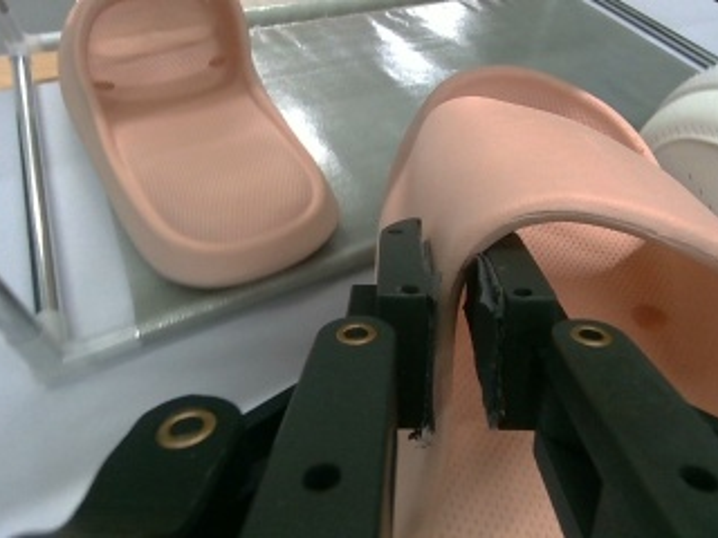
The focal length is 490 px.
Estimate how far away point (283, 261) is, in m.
0.20
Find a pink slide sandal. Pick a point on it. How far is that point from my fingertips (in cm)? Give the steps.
Where the fingertips would meet: at (458, 277), depth: about 11.2 cm
Pink slide sandal: at (218, 191), depth: about 20.3 cm
Forward = object depth - fingertip depth = 20.3 - 11.2 = 9.1 cm
Right of the fingertips: about -9.2 cm
Down from the fingertips: about -3.5 cm
Distance = sqrt(forward^2 + right^2 + down^2) = sqrt(9.1^2 + (-9.2)^2 + (-3.5)^2) = 13.4 cm
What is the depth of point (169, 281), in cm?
21.0
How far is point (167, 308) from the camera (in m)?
0.20
